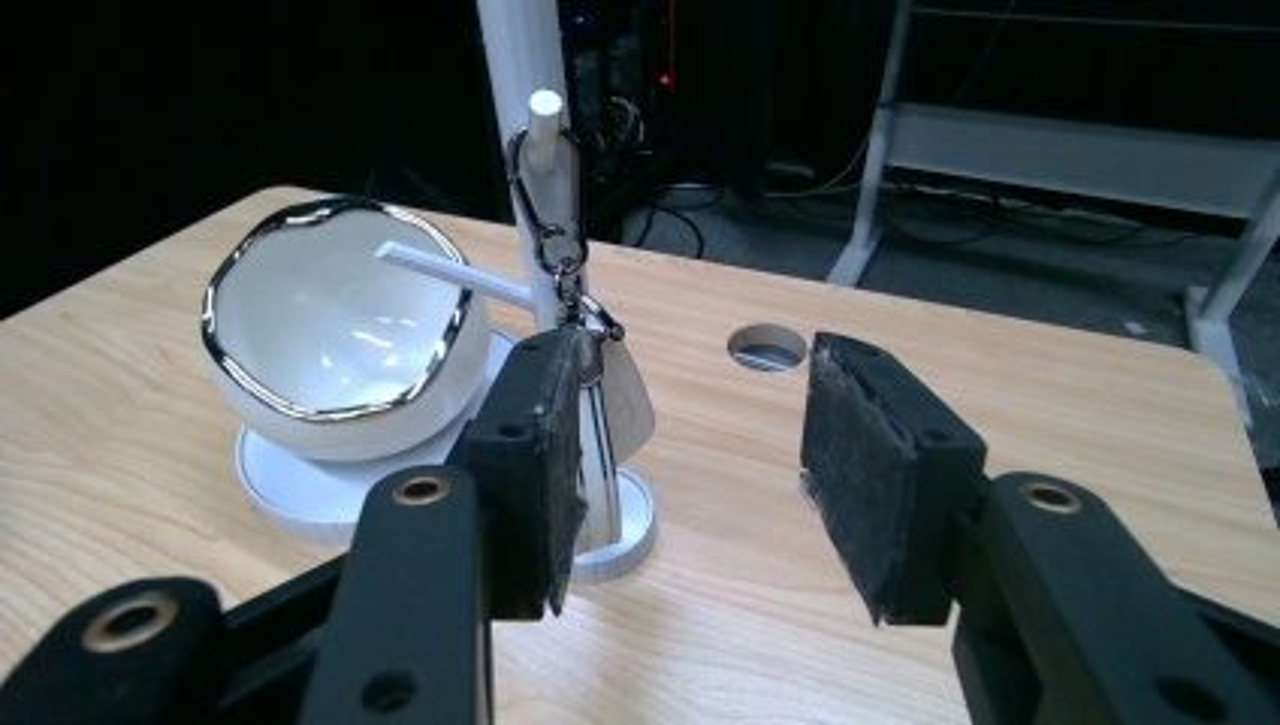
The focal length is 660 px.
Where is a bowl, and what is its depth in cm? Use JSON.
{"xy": [345, 336], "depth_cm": 36.9}
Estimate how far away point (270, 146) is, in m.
1.219
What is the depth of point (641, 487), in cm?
31.6
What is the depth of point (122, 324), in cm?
48.7
